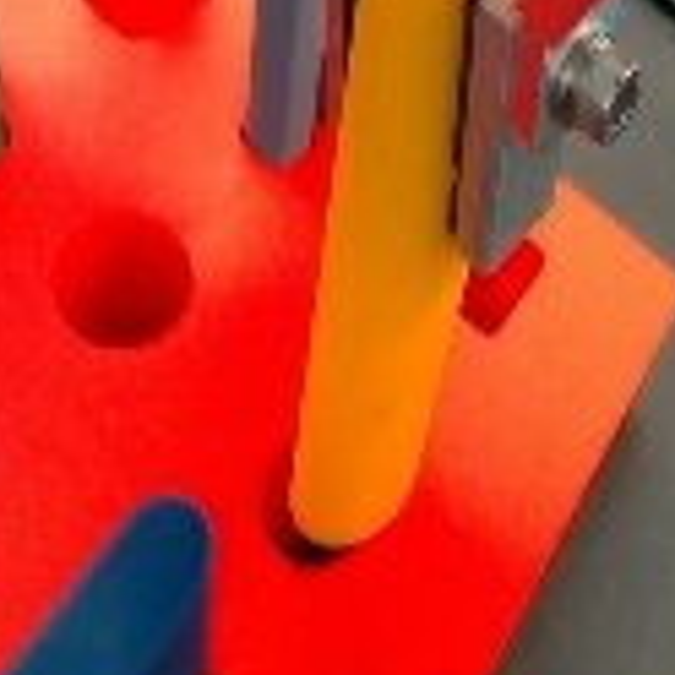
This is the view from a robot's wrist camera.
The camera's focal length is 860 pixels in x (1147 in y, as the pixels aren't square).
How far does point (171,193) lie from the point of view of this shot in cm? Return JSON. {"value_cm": 24.2}
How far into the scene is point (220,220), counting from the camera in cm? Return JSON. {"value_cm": 24.0}
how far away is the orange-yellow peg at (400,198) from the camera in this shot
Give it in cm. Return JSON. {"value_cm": 13.2}
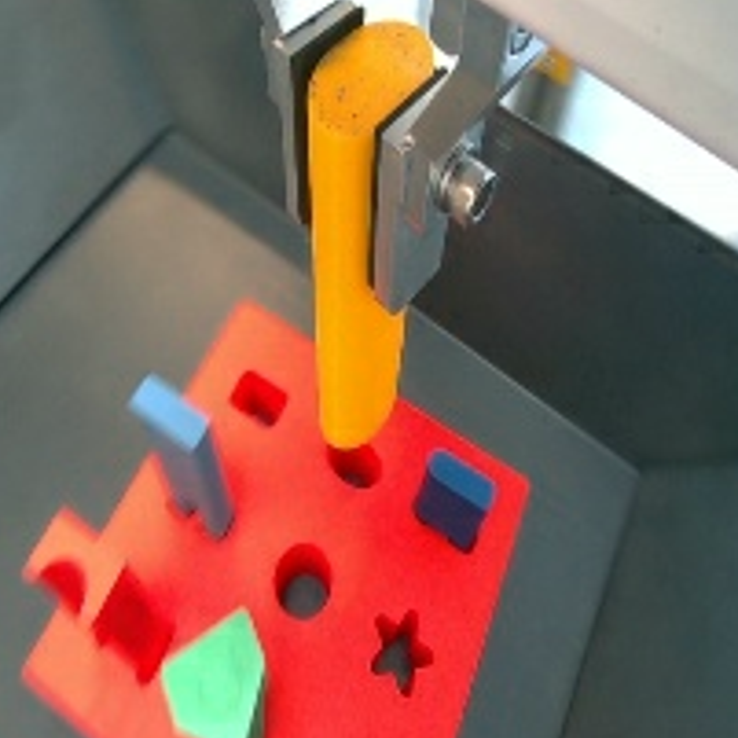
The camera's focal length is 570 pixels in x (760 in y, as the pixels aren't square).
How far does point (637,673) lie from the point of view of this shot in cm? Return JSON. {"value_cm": 36.8}
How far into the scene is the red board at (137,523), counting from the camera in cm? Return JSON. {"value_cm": 35.8}
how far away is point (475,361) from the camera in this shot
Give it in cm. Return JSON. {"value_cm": 48.6}
